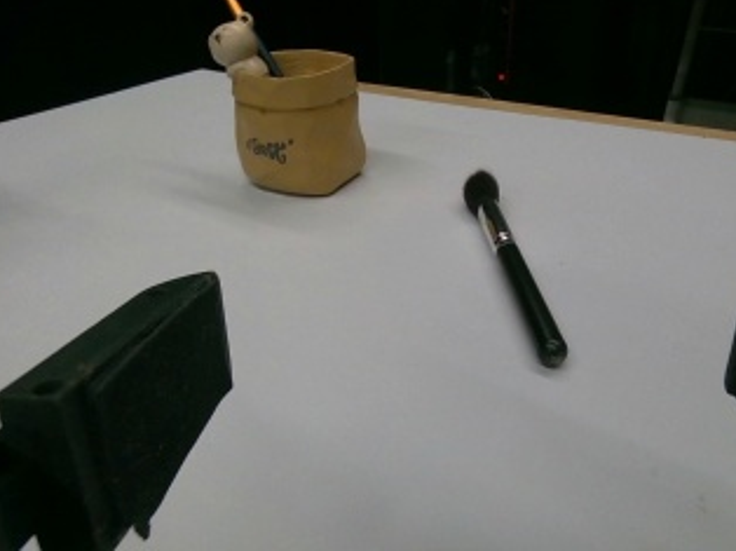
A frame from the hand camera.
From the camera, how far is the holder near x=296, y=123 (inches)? 11.9 in.
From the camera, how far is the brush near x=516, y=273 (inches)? 9.0 in.
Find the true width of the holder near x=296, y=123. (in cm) About 7.7 cm across.
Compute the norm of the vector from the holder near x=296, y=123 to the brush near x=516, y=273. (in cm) I get 16.6 cm.
